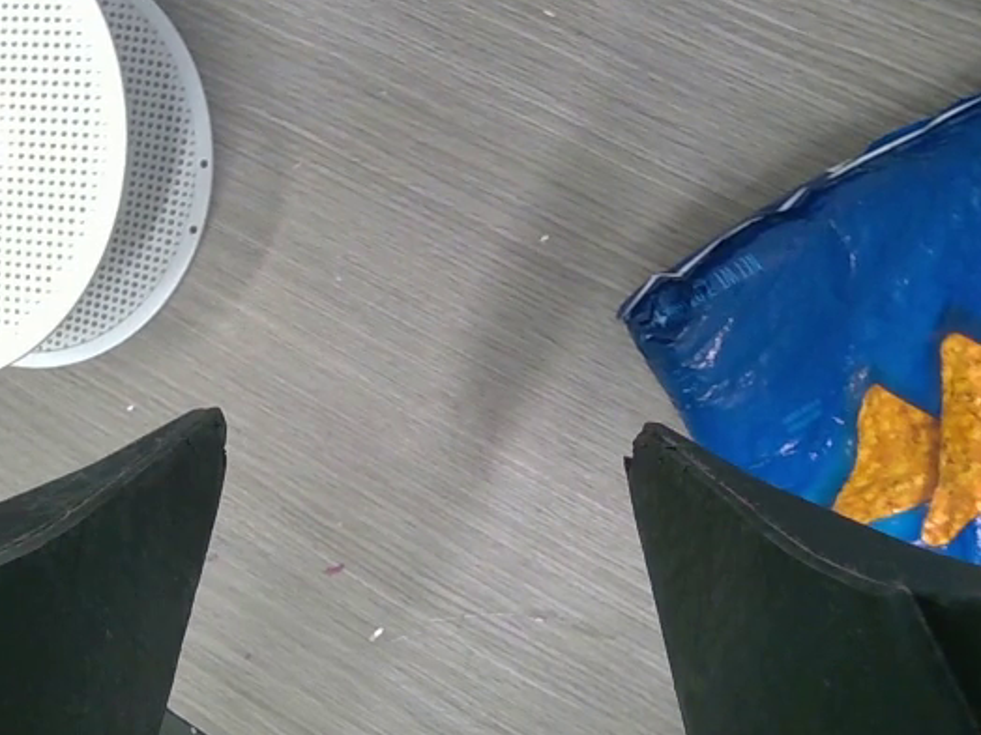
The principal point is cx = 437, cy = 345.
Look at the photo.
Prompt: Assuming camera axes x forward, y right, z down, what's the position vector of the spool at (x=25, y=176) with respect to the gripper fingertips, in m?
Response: (0.128, -0.154, -0.082)

